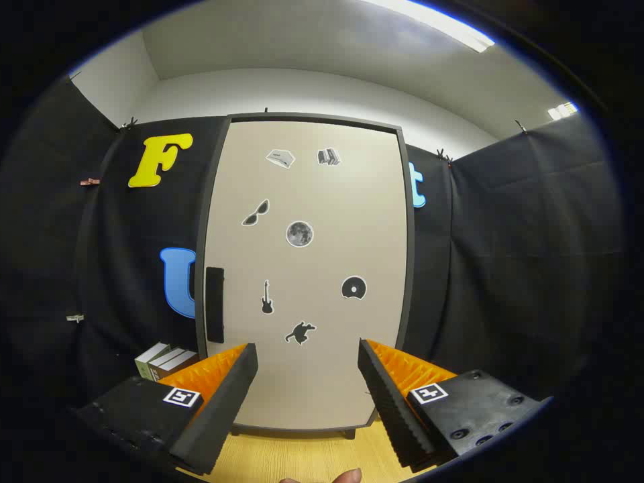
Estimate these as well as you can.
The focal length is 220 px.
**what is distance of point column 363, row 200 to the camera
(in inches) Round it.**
15 in

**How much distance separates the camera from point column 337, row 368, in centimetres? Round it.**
33 cm

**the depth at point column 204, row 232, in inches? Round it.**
13 in

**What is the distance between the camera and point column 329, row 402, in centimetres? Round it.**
33 cm

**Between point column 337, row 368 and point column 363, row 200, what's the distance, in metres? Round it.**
0.35 m

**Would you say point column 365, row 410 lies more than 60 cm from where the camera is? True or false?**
false

